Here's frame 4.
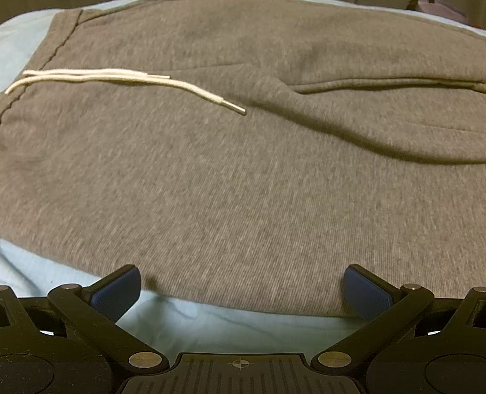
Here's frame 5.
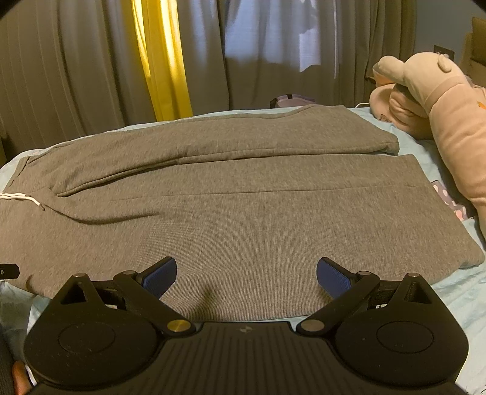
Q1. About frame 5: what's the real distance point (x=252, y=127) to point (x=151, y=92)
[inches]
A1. 39.3 inches

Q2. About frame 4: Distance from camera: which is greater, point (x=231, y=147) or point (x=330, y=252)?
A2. point (x=231, y=147)

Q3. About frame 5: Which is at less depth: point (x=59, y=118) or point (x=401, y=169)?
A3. point (x=401, y=169)

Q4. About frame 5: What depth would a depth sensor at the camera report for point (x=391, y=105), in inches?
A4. 16.5 inches

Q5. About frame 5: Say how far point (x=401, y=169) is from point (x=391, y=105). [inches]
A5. 8.6 inches

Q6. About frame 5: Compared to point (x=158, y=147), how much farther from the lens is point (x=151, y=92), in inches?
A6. 29.9 inches

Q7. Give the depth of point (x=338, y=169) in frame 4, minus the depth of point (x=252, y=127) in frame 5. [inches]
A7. -7.7 inches

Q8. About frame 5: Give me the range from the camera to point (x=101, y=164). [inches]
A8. 12.4 inches

